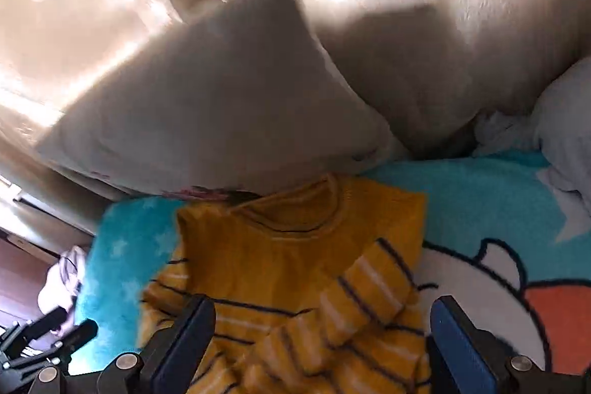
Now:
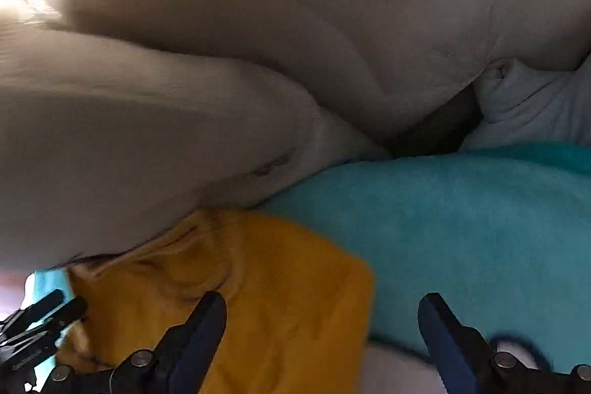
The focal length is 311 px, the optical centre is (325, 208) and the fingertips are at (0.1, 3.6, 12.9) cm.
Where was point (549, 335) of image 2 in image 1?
[513, 239]
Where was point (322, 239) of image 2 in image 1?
[394, 187]
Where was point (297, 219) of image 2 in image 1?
[379, 180]
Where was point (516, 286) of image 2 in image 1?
[493, 214]
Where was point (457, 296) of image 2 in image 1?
[463, 218]
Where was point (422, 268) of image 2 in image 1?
[445, 206]
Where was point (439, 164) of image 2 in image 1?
[453, 161]
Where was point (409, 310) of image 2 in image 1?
[437, 225]
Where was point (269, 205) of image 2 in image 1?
[360, 176]
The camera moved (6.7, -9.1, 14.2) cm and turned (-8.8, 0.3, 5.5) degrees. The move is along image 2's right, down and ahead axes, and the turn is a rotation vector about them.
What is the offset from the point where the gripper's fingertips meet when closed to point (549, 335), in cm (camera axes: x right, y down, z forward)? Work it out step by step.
Match in image 1: (513, 239)
Lens distortion: too large to triangulate
Depth by eye: about 11.5 cm
Right of the camera: about 11.2 cm
Down from the camera: about 6.4 cm
From the fingertips = (right, down, depth) - fingertips = (11.2, 6.4, 11.5) - (0.1, 3.6, 12.9) = (11.1, 2.8, -1.4) cm
Between the fingers? no
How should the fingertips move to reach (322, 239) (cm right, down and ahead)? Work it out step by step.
Match in image 1: (394, 187)
Lens distortion: small
With the camera's turn undone = (394, 187) rotated by (8.8, -0.3, -5.5) degrees = (389, 132)
Shift in y = 132 - 239 = -107 px
Pixels from centre = 132 - 208 = -76 px
Depth = (focal length * move down - pixels from centre * move ahead) / shift = (311 * (-9.1) - (-76) * 14.2) / (-107) = (-2830.1 - (-1079.2)) / (-107) = -1750.9 / (-107) = 16.4 cm
Right of the camera = (x - centre x) * depth / focal length = (322 - 325) * 16.4 / 311 = -0.2 cm
Down from the camera = (y - centre y) * depth / focal length = (239 - 208) * 16.4 / 311 = 1.6 cm
From the fingertips = (right, down, depth) - fingertips = (-0.2, 1.6, 16.4) - (0.1, 3.6, 12.9) = (-0.3, -2.0, 3.5) cm
Between the fingers? no
